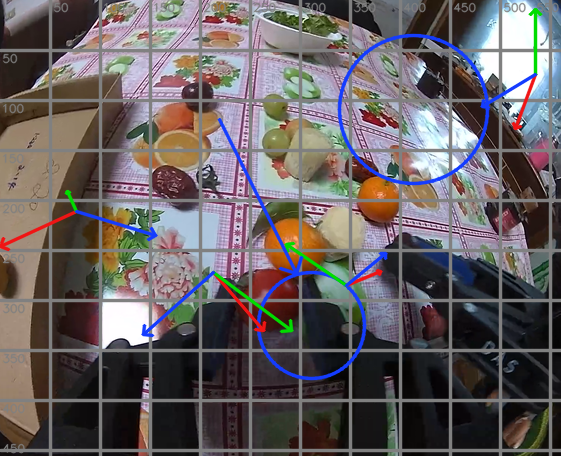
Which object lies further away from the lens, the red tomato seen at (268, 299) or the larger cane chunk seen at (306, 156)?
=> larger cane chunk
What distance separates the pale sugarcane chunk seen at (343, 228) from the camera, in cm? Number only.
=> 13.6
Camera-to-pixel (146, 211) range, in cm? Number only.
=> 13.3
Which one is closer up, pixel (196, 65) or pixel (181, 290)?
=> pixel (181, 290)
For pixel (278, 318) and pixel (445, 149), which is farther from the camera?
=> pixel (445, 149)
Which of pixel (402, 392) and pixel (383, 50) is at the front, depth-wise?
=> pixel (402, 392)
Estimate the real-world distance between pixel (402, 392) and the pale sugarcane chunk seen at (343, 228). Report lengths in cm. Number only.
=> 9.7
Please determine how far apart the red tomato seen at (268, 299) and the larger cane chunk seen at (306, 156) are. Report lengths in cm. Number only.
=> 10.3
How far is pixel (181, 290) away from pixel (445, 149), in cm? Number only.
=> 40.3
